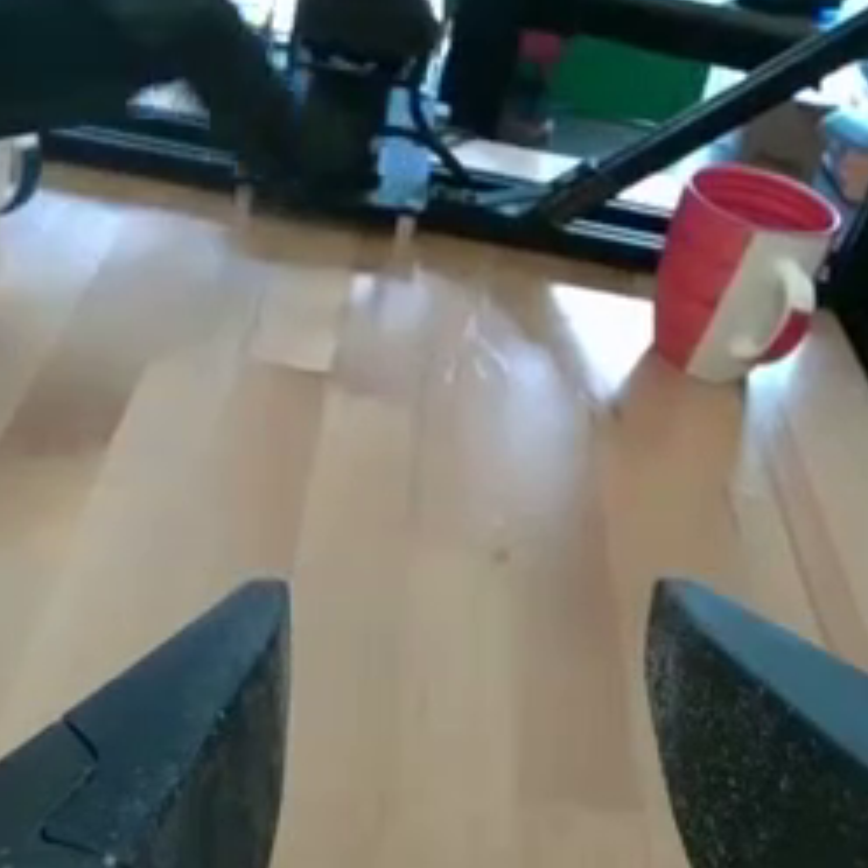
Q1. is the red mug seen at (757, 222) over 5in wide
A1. nope

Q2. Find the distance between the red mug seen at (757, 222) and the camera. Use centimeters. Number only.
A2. 59.9

